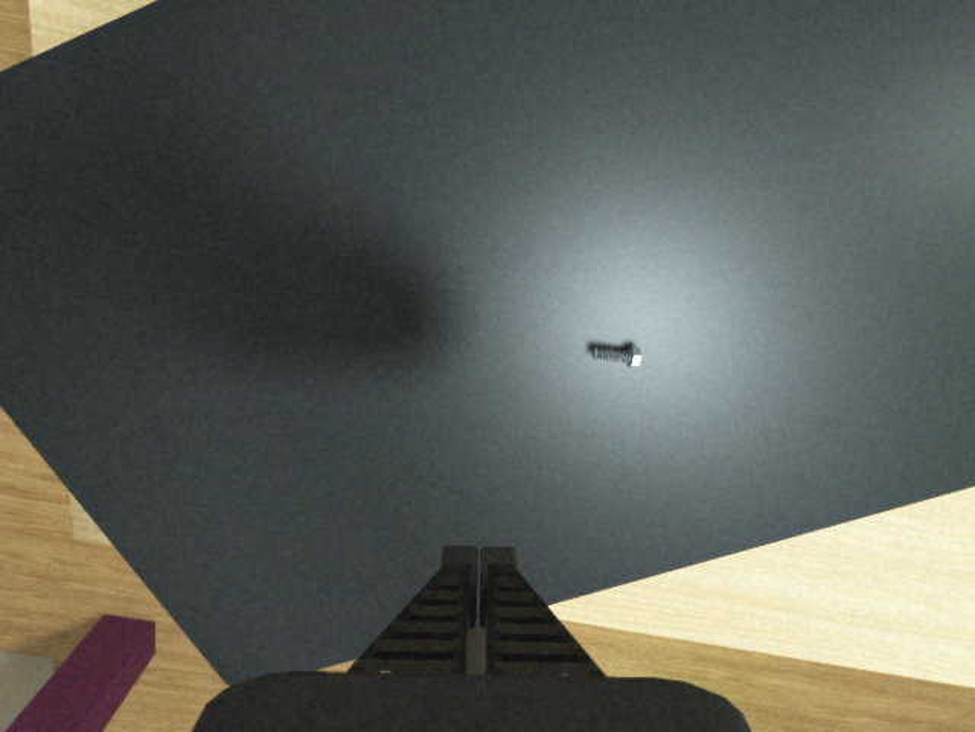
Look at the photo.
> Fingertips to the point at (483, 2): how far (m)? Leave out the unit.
0.205
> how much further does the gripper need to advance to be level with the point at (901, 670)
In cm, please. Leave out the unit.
11.9
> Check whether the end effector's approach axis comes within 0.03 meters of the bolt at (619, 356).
Nope.
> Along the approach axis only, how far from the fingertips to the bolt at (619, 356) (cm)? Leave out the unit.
10.6
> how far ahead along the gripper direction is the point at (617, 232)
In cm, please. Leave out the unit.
11.4
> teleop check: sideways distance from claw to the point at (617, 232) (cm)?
right 6.1
